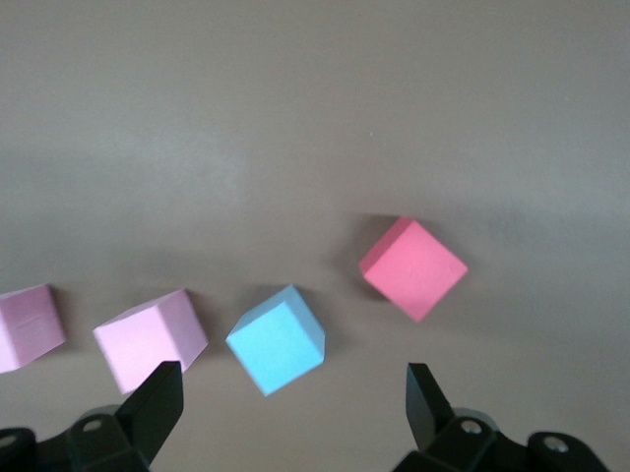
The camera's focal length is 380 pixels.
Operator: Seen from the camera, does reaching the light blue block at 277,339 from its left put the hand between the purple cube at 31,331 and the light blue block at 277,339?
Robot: yes
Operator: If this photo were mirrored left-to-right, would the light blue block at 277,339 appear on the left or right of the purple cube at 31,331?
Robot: left
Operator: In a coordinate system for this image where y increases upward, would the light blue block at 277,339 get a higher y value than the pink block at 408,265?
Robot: no
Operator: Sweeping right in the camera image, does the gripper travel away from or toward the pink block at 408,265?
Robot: toward
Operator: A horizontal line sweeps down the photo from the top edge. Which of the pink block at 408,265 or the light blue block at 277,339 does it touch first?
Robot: the pink block
